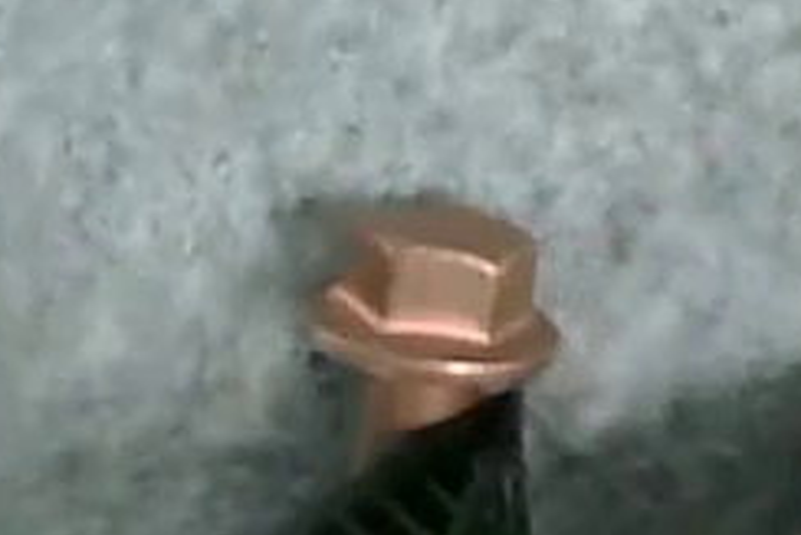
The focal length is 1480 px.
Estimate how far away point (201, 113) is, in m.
0.124
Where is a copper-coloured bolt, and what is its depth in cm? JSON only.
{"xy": [434, 316], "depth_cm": 11.2}
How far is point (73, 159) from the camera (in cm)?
12.6
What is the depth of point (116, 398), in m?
0.129
